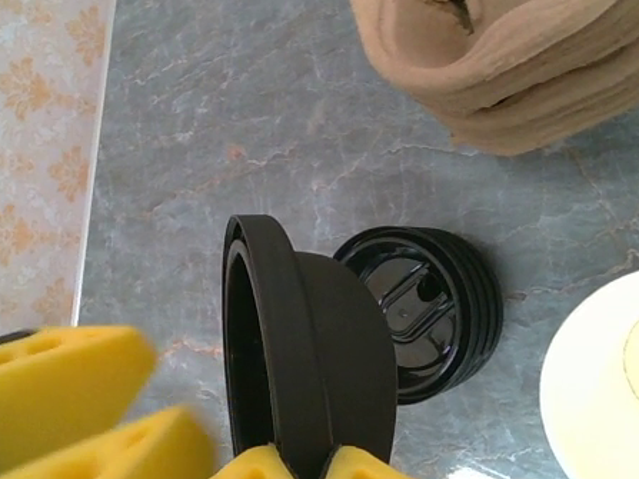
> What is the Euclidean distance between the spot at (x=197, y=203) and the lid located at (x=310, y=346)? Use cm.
36.2
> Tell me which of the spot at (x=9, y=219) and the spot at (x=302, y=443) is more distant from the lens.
spot at (x=9, y=219)
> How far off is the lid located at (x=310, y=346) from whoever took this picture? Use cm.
9.4
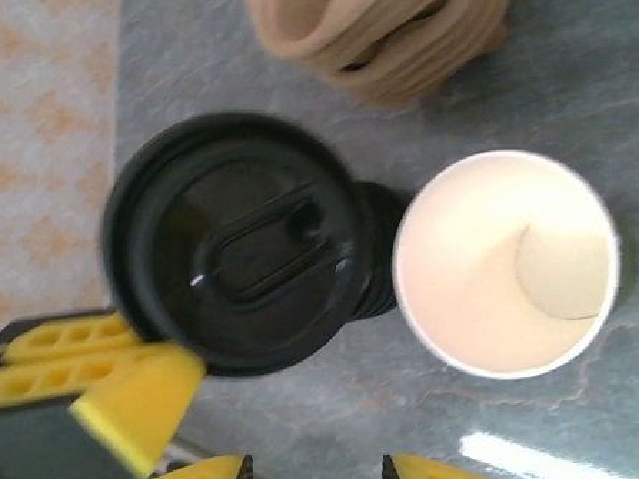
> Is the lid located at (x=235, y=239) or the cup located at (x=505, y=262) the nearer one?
lid
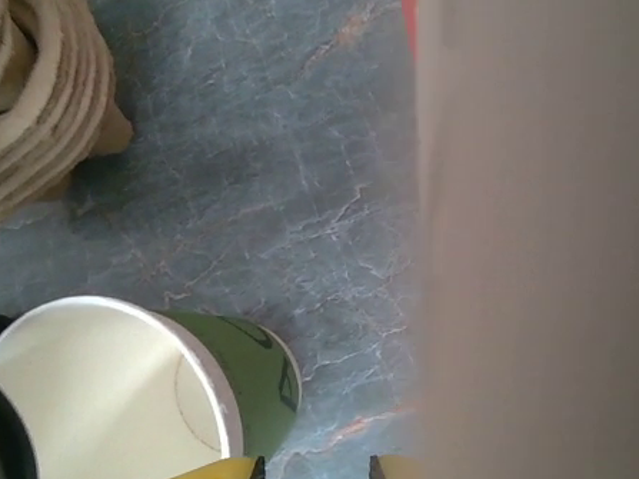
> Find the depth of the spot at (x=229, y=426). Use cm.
14.5
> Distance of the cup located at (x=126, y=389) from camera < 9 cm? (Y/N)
N
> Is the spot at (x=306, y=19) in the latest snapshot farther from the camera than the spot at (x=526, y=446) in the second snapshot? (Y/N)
N
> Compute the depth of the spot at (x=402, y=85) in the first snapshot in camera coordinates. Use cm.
20.7
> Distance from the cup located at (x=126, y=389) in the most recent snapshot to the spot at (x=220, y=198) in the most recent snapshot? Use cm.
9.7
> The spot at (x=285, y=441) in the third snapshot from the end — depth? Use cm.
8.6
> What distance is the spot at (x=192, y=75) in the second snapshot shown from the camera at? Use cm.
51.9
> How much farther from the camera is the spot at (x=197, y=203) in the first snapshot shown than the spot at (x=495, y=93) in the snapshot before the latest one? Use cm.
10.9
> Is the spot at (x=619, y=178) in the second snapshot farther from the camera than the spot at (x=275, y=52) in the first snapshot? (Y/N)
N
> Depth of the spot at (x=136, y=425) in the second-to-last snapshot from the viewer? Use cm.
16.2
